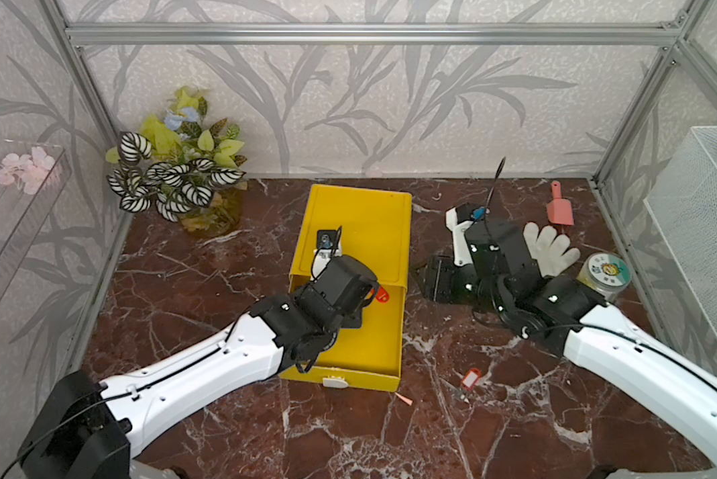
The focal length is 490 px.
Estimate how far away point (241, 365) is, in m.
0.52
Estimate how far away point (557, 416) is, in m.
0.86
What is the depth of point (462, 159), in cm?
124.0
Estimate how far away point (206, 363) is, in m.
0.50
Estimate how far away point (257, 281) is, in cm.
104.8
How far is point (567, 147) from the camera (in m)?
1.21
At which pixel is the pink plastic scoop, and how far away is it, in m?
(561, 213), 1.132 m
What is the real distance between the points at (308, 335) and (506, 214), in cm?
74.3
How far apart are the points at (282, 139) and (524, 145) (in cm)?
59.4
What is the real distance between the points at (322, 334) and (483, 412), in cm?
43.0
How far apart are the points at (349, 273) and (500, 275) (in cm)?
18.4
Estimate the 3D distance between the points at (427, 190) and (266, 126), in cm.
41.6
